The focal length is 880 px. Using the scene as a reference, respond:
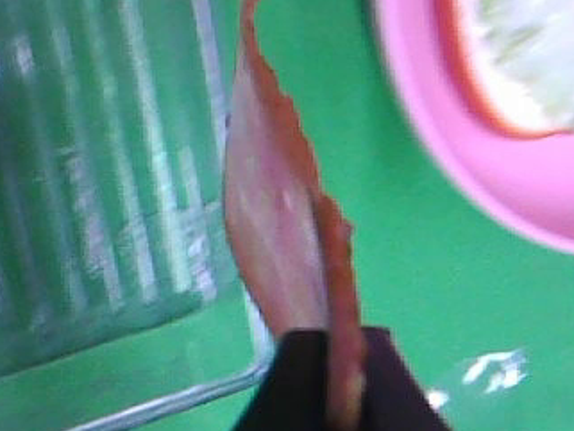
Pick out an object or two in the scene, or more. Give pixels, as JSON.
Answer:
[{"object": "red-brown toy bacon strip", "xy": [276, 190]}]

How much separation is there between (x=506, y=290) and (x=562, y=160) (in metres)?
0.056

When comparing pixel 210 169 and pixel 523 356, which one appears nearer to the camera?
pixel 210 169

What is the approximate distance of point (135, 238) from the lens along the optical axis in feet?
0.949

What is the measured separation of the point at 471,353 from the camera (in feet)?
1.111

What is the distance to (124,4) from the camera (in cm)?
27.1

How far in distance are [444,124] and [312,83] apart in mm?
47

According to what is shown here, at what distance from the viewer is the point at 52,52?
10.57 inches

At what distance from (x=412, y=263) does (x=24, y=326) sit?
0.440 ft

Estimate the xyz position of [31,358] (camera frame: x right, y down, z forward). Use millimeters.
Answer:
(-81, 45, 289)

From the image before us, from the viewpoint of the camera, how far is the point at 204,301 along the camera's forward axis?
0.302 meters

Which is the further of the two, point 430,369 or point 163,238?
point 430,369

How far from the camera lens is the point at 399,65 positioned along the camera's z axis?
10.40 inches

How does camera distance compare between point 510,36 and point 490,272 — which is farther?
point 490,272

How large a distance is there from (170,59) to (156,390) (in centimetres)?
11.1

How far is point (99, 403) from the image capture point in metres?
0.300

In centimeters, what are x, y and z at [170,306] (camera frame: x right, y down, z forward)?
(-3.9, 3.0, 29.9)

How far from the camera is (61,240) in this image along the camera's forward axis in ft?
0.927
